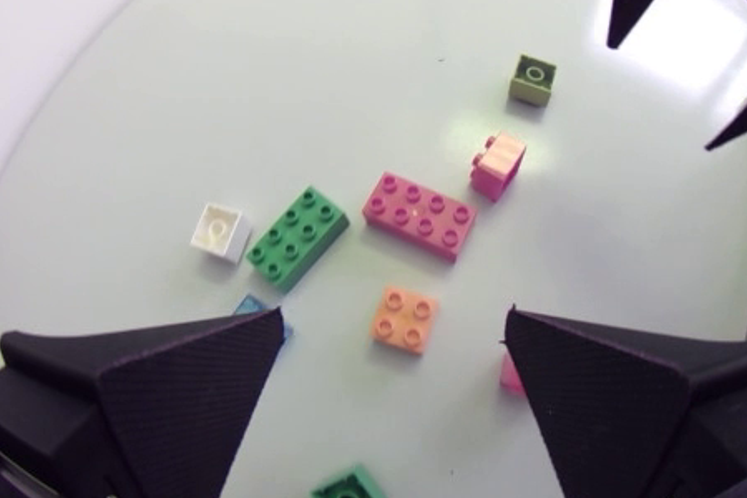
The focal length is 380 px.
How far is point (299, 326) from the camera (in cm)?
22.4
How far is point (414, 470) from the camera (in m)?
0.185
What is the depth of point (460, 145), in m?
0.258
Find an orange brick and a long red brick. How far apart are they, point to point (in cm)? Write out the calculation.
Orange brick: at (407, 319), depth ≈ 20.1 cm
Long red brick: at (420, 214), depth ≈ 22.3 cm
Offset in the image plane ≈ 5.8 cm
Depth offset = 22.3 - 20.1 = 2.2 cm
Total distance = sqrt(offset in the image plane^2 + depth offset^2) = sqrt(5.8^2 + 2.2^2) = 6.2 cm
